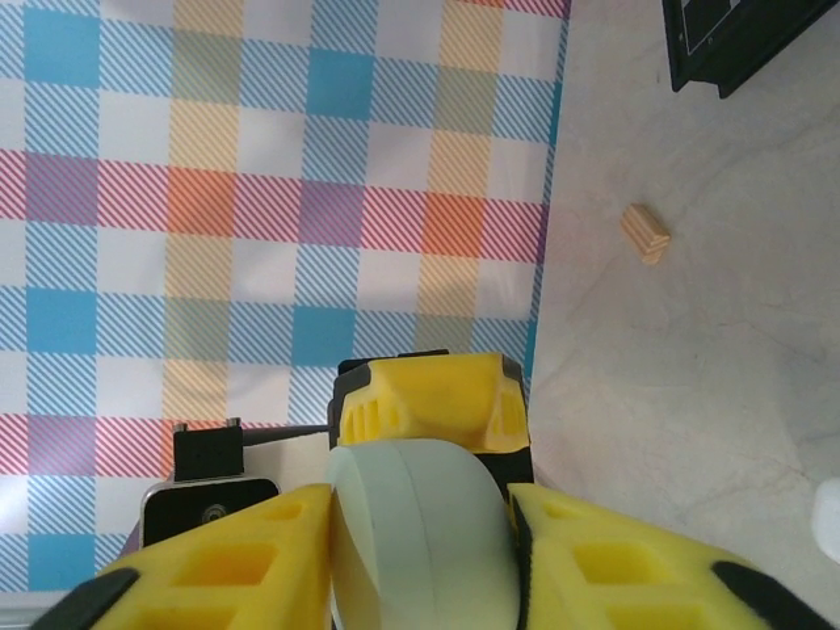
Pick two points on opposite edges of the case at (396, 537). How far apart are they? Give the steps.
Physical span ≈ 2.9 cm
Opposite edges: (334, 540), (511, 532)
Span in pixels = √((511 − 334)² + (540 − 532)²) = 177 px
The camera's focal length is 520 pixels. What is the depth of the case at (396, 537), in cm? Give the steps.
Depth = focal length × physical span / span in pixels = 520 × 2.9 / 177 = 8.5 cm
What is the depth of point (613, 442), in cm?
50.8
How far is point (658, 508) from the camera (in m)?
0.433
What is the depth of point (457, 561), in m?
0.077
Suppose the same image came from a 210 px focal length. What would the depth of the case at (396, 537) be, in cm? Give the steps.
Depth = focal length × physical span / span in pixels = 210 × 2.9 / 177 = 3.4 cm
